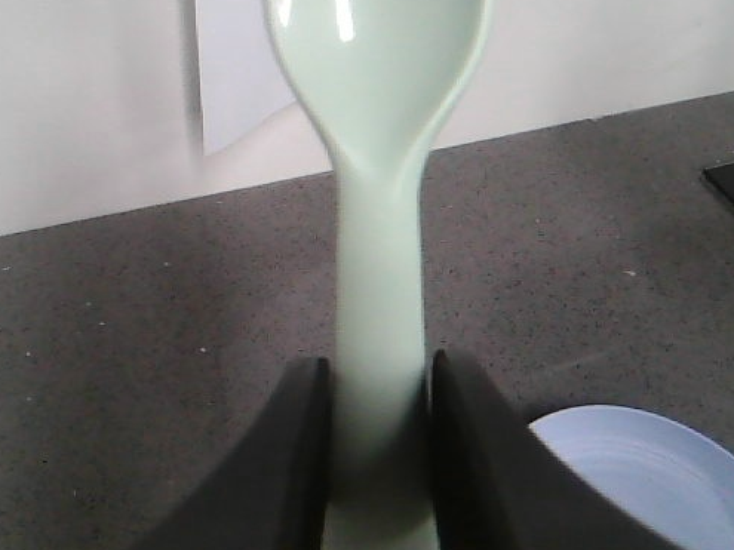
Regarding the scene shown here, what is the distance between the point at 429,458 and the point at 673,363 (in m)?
0.538

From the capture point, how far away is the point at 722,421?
0.543 metres

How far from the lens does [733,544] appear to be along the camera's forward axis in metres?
0.479

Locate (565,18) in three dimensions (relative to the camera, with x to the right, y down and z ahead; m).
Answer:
(0.174, -0.225, 0.625)

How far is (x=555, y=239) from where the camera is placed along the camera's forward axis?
0.638 meters

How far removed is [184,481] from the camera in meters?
0.477

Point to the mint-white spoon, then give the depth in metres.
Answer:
(375, 28), 0.124 metres

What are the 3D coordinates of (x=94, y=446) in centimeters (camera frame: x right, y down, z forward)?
(-17.5, 11.0, 48.5)

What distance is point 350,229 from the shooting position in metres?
0.118

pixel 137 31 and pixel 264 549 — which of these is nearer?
pixel 264 549

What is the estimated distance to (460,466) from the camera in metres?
0.088

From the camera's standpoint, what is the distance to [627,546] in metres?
0.068

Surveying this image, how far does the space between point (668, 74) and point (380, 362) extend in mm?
732

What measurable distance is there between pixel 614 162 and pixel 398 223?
0.644m

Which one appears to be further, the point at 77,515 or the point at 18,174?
the point at 18,174

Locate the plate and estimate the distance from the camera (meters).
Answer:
[690,503], 0.493 meters

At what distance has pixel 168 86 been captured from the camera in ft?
1.733

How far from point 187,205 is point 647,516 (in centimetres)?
41.8

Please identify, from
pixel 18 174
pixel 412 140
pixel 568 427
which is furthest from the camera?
pixel 18 174
